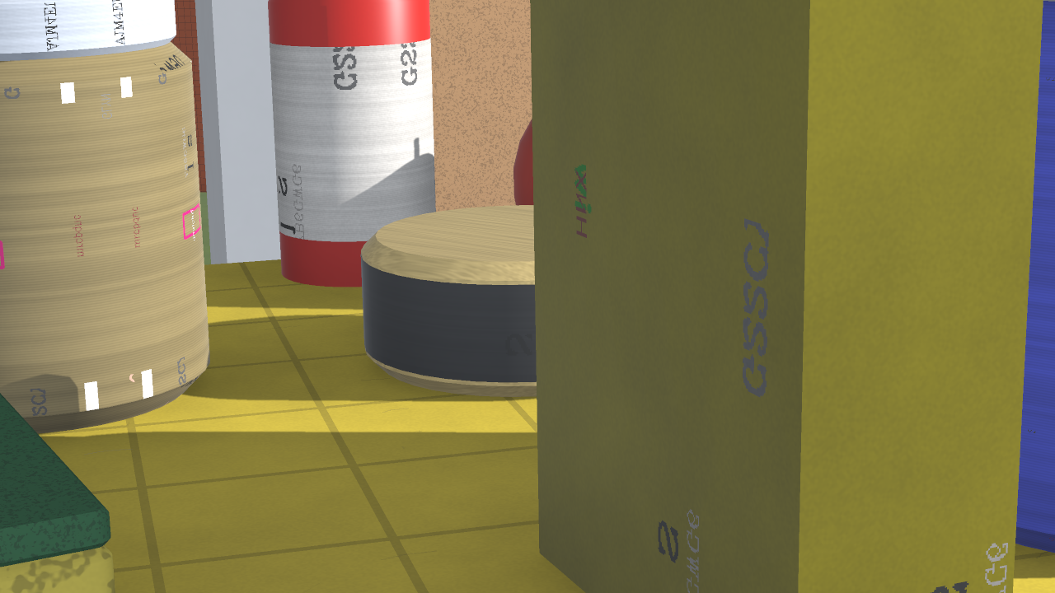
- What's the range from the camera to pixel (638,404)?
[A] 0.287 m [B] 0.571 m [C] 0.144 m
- [A]
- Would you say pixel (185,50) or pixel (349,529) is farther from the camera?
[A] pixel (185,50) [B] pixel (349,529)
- [A]
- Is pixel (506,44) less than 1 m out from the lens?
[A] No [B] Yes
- [A]
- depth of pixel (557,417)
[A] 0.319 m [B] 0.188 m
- [A]
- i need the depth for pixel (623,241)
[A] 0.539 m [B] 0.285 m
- [B]
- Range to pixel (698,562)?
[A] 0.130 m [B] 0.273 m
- [B]
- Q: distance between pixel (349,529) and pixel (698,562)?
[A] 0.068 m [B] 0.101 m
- [B]
